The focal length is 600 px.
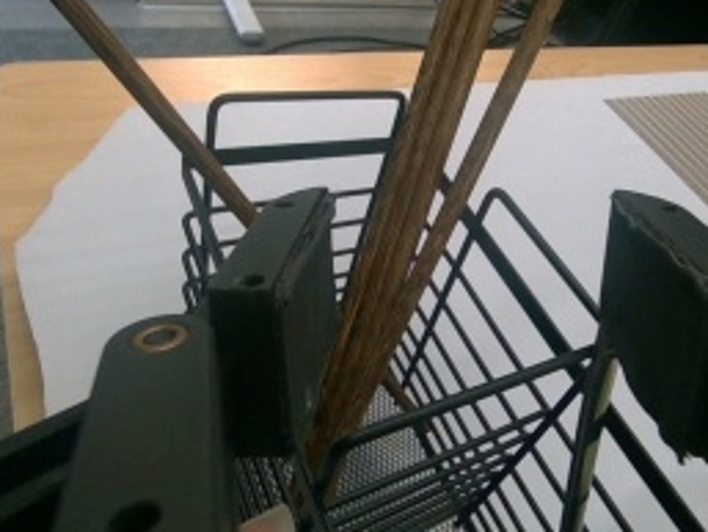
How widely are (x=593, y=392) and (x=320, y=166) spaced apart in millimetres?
283

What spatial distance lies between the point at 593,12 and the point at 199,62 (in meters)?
1.725

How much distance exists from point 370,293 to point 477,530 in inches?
4.89

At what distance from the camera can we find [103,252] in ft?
1.038

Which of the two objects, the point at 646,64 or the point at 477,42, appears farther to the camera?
the point at 646,64

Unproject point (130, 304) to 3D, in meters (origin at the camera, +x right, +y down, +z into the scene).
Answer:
(-0.104, 0.018, 0.299)

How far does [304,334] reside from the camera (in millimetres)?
90

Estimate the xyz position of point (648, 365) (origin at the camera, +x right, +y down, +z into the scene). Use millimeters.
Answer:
(46, 16, 88)

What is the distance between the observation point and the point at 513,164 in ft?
1.407

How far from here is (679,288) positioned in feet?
0.256

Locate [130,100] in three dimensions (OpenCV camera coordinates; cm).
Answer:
(-15.0, -11.3, 42.4)

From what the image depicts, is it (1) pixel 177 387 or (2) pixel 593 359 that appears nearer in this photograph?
(1) pixel 177 387

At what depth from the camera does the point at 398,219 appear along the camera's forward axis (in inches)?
7.69

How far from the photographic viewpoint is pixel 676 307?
0.079m

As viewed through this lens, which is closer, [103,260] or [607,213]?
[103,260]

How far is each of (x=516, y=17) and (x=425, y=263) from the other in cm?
216.9

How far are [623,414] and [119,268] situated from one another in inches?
10.54

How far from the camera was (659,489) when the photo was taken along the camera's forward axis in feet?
0.443

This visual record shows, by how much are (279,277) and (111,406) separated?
2.6 cm

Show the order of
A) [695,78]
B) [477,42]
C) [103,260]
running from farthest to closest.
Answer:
[695,78] > [103,260] > [477,42]

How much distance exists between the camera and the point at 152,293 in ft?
1.000

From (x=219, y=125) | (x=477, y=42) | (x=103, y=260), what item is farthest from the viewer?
(x=219, y=125)

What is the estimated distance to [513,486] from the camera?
0.877 ft
